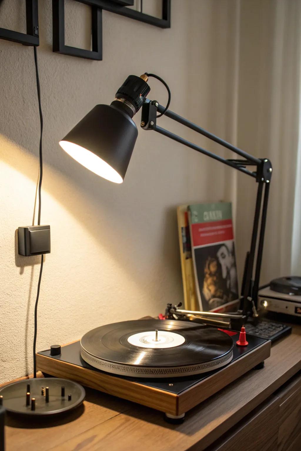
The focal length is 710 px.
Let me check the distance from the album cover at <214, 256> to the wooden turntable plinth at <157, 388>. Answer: Somewhere around 0.72 metres.
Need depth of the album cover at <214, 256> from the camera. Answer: I'd estimate 1.96 metres.
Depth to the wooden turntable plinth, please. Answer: Depth: 1.29 metres.
